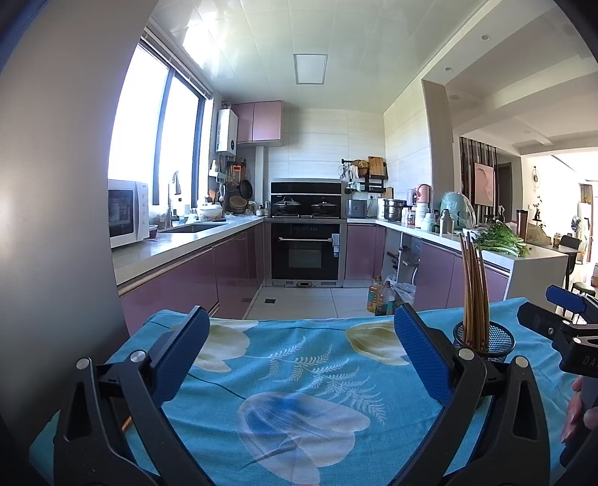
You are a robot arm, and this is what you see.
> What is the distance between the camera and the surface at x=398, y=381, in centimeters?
25.6
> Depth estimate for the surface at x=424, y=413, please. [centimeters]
18.8
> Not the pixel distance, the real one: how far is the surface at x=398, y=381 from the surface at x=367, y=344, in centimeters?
9.9
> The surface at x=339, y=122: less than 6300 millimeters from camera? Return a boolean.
True
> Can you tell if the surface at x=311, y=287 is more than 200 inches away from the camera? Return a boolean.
False
